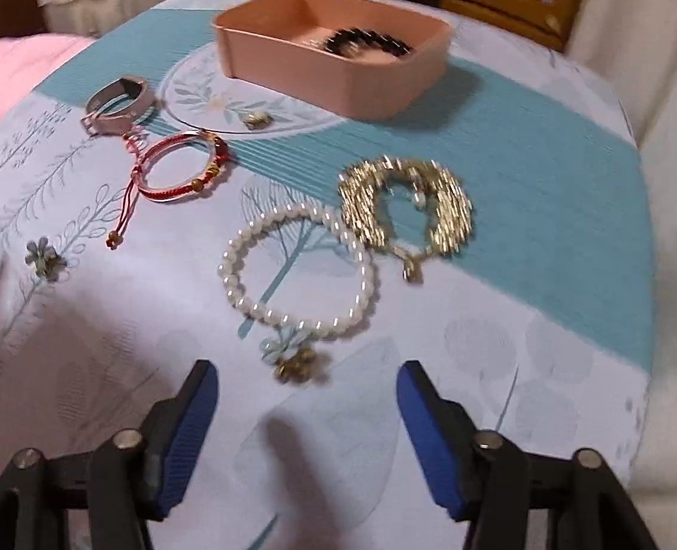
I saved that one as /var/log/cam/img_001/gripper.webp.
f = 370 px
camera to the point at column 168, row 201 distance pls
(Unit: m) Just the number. 0.20
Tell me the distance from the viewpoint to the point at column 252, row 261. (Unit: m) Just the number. 0.18
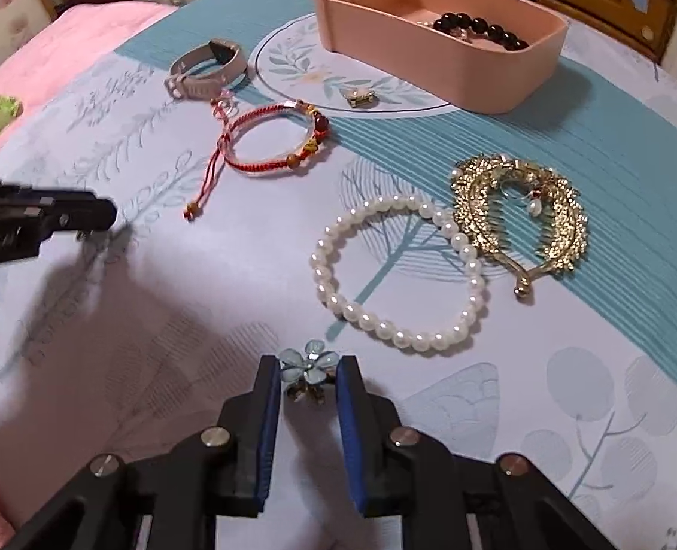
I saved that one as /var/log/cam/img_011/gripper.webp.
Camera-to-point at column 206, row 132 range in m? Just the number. 0.21
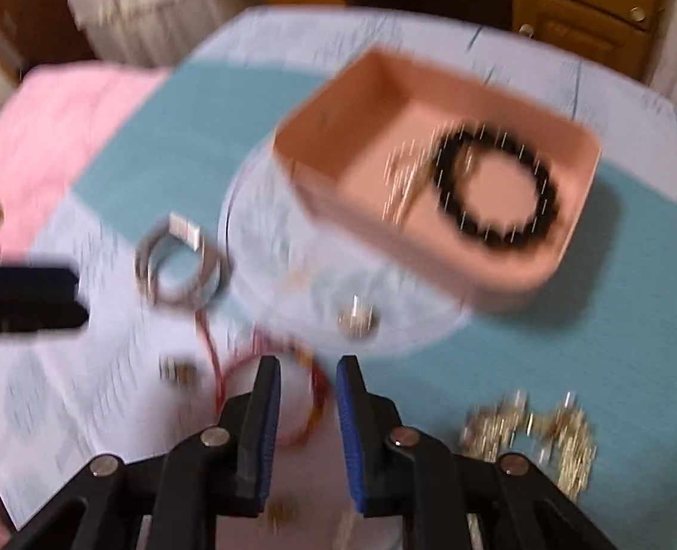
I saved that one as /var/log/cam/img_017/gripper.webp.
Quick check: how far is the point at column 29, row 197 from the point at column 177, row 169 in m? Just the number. 0.64
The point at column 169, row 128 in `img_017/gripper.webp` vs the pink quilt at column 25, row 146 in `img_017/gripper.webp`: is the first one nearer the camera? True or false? True.
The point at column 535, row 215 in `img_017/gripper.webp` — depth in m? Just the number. 0.19
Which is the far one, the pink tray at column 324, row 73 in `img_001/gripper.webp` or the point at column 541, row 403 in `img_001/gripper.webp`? pink tray at column 324, row 73 in `img_001/gripper.webp`
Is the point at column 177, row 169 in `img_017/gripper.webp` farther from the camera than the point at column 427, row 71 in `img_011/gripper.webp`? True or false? True.
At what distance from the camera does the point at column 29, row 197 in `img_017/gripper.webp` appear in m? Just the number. 0.60
